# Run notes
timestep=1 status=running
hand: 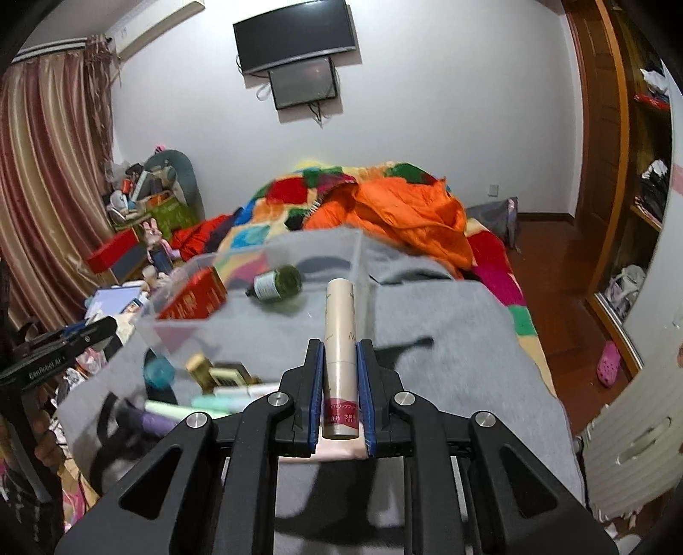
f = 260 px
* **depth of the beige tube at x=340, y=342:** 11 cm.
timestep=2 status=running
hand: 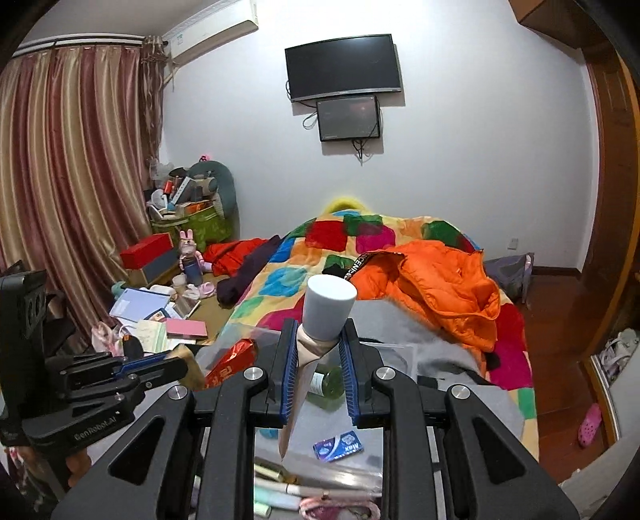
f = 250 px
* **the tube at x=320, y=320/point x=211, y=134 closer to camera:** The tube at x=320, y=320.
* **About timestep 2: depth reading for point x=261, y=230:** 203 cm.
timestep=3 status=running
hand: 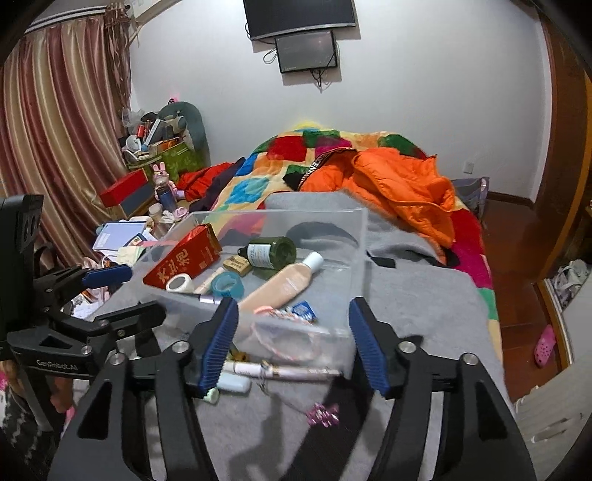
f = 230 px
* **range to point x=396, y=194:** 41 cm.
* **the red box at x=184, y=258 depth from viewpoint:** 30 cm.
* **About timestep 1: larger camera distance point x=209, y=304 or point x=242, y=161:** Point x=242, y=161.
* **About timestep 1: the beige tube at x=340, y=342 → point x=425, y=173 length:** 91 cm.
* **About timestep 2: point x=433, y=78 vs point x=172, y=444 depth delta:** 108 cm.
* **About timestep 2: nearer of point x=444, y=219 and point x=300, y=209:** Point x=444, y=219.
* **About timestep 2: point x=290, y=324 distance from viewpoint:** 11 cm.
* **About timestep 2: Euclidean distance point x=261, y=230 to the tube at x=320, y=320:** 200 cm.
